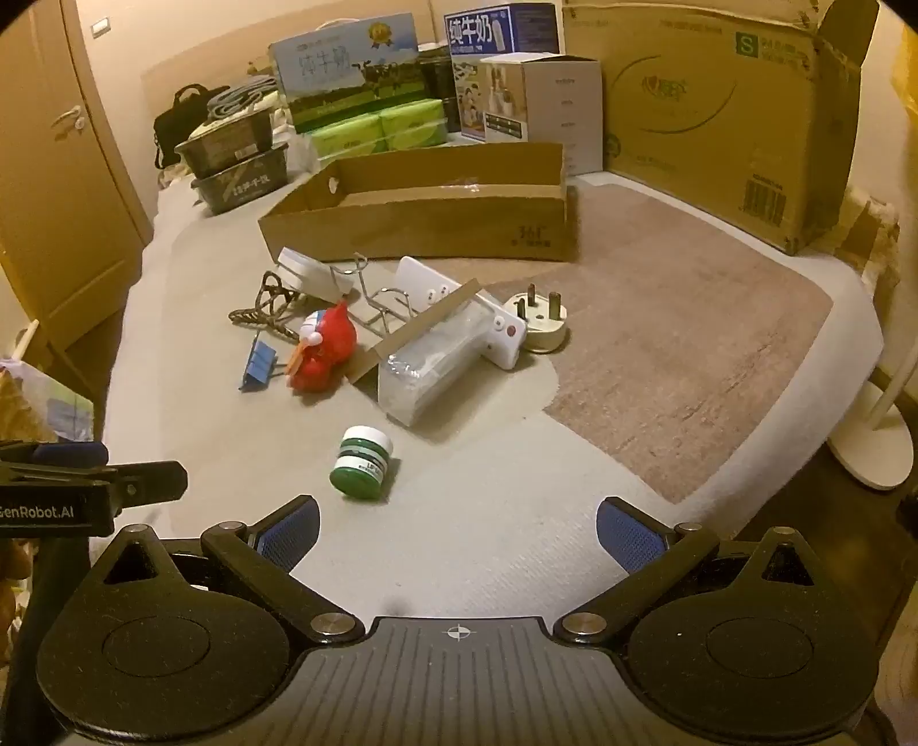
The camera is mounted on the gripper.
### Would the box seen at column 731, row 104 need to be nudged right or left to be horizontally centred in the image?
left

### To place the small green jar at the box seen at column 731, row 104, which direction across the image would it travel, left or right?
right

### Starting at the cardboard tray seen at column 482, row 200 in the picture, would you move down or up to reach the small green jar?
down

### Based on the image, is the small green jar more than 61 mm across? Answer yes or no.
no

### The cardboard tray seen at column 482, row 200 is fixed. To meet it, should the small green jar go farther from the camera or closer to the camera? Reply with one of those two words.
farther

